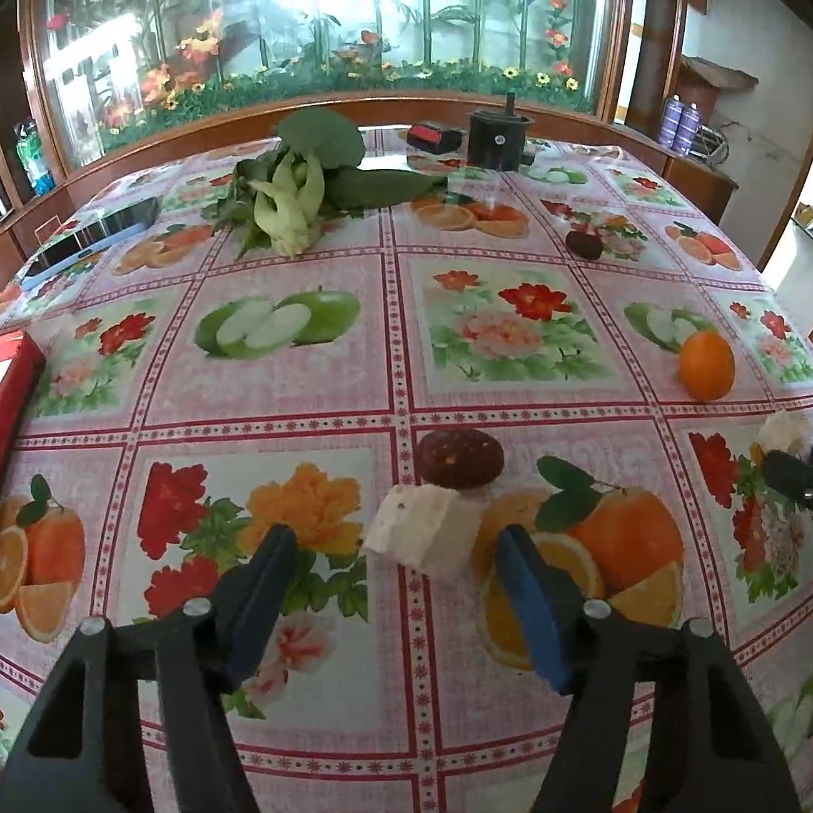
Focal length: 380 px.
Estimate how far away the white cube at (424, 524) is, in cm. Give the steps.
Real size ≈ 2.4 cm
Endpoints: (411, 569), (436, 485)
Apparent size = √((436 - 411)² + (569 - 485)²) = 88 px
Distance from the camera = focal length · real size / apparent size = 380 · 2.4 / 88 = 10.4 cm
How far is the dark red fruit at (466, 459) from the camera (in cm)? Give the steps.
Real size ≈ 3.0 cm
Endpoints: (414, 459), (504, 459)
Apparent size = 504 - 414 = 90 px
Distance from the camera = focal length · real size / apparent size = 380 · 3.0 / 90 = 12.7 cm
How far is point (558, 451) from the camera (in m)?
0.141
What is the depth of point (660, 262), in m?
0.230
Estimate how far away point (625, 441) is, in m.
0.144
